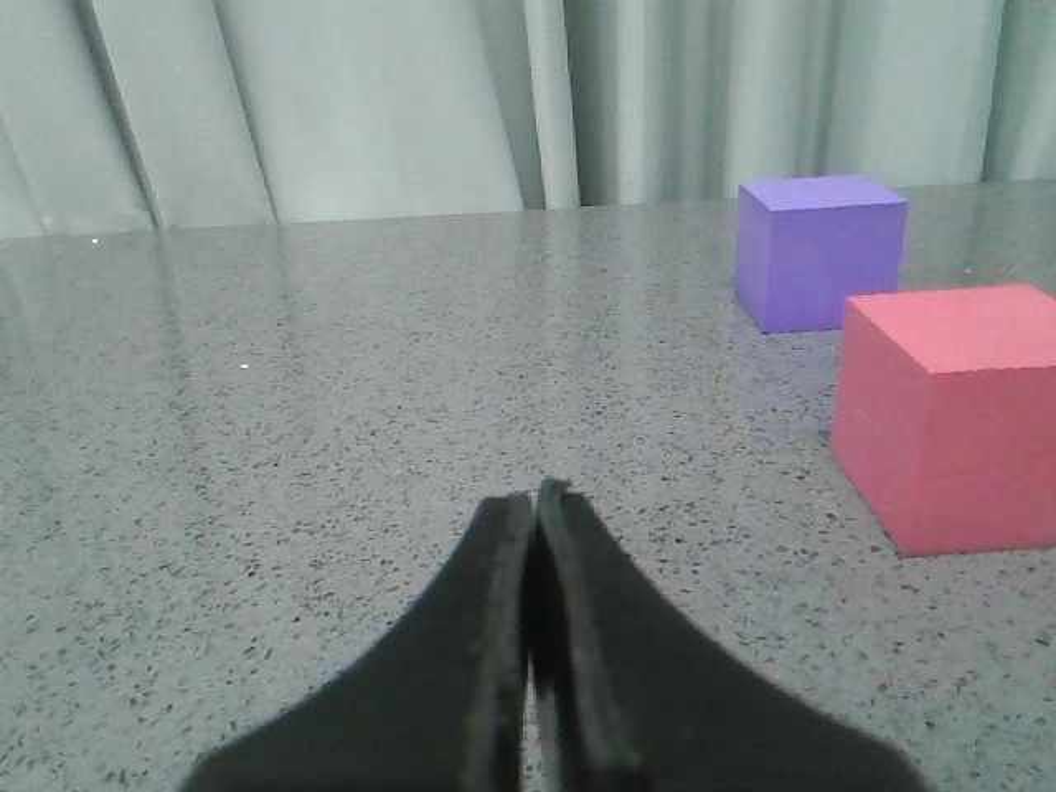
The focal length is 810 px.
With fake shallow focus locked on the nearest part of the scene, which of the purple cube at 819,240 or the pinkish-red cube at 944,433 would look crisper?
the pinkish-red cube
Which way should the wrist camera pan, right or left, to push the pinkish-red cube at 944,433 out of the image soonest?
left
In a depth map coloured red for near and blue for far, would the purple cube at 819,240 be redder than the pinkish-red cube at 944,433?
no
